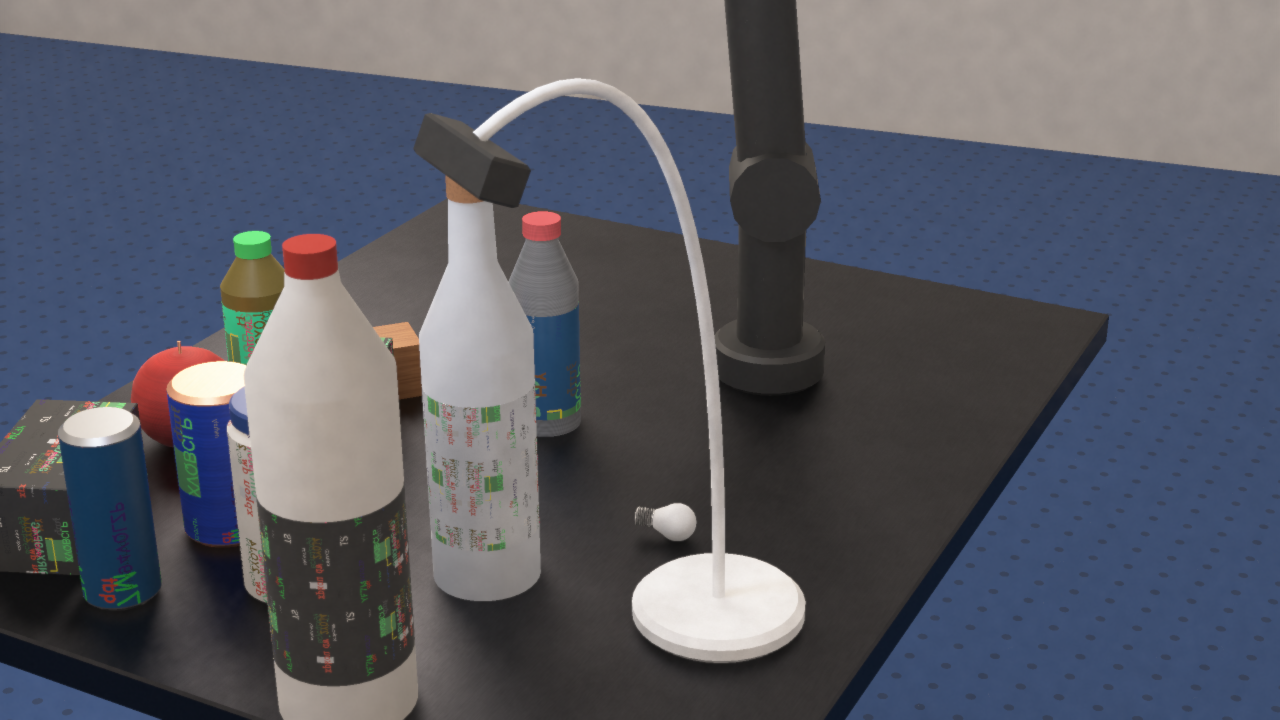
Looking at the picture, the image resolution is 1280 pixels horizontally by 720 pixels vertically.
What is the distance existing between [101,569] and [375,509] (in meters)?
0.273

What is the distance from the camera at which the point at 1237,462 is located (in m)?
2.806

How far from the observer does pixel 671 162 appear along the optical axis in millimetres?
1094

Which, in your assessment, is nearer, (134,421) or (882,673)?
(134,421)

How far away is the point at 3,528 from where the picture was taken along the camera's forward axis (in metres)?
1.299

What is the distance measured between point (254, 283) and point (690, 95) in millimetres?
2916

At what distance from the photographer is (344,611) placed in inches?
43.34

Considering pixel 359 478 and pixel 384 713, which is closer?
pixel 359 478

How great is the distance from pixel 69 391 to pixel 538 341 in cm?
179.6

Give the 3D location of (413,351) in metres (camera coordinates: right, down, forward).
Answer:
(-0.189, -0.007, 1.545)

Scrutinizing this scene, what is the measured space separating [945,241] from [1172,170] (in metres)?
0.678

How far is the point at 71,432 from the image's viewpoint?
4.002 feet

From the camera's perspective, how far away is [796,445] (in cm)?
148.2

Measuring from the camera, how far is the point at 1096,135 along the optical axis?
4.048 m

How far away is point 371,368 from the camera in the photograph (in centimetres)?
105.7

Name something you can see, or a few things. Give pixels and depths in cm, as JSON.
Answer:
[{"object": "bulb", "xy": [668, 520], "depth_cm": 133.6}]

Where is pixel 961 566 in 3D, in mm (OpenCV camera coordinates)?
(441, 283, 2543)
